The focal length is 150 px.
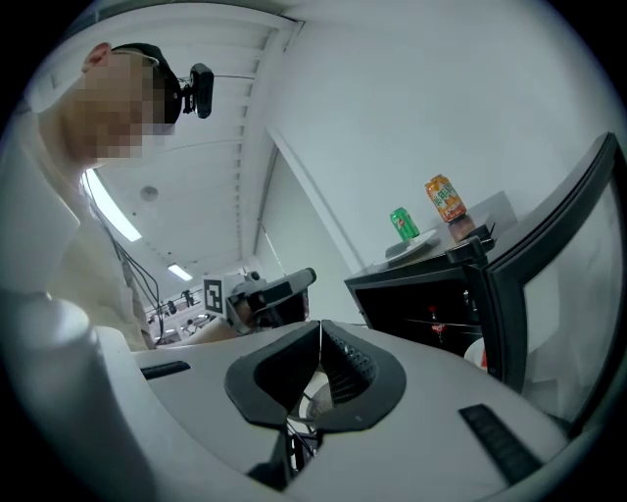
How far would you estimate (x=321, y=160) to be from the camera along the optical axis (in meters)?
0.808

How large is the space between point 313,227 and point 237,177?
1.553 m

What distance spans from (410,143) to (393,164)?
0.108 metres

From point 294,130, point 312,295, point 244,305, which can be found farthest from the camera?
point 312,295

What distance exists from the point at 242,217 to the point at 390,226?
2.604 meters

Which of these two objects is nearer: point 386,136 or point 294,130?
point 386,136

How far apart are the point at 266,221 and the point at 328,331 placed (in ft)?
7.914

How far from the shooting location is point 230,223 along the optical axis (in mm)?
2680

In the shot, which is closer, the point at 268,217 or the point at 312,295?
the point at 312,295

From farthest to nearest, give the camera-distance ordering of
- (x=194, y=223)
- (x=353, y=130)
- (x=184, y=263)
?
(x=184, y=263), (x=194, y=223), (x=353, y=130)

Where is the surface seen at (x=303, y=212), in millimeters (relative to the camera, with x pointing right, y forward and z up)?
(-153, 1393, 364)

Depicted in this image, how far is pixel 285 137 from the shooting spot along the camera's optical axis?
0.995m

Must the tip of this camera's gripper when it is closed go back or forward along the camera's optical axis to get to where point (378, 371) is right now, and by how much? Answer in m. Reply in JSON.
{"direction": "back", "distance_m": 0.052}

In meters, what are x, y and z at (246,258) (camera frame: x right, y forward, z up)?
(-2.114, 4.034, -0.245)

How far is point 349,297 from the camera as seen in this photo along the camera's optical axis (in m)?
1.239

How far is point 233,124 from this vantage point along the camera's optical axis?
1199 millimetres

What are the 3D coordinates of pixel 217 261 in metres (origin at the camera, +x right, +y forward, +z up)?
(-2.762, 3.528, -0.307)

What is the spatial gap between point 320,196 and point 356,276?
2.252 ft

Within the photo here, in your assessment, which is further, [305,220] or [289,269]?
[289,269]

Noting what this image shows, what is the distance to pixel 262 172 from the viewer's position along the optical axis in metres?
1.709

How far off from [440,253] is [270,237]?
2.400 meters

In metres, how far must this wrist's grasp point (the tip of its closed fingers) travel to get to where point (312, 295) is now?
1.768

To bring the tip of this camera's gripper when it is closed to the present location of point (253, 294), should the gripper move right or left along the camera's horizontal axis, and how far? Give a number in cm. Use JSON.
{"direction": "left", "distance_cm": 8.8}

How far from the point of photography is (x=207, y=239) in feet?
8.677

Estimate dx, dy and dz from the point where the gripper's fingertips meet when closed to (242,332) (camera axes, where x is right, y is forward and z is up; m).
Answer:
(-0.111, 0.089, -0.075)

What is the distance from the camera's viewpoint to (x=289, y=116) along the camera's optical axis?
2.862ft

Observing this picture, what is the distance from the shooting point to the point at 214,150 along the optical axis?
52.67 inches
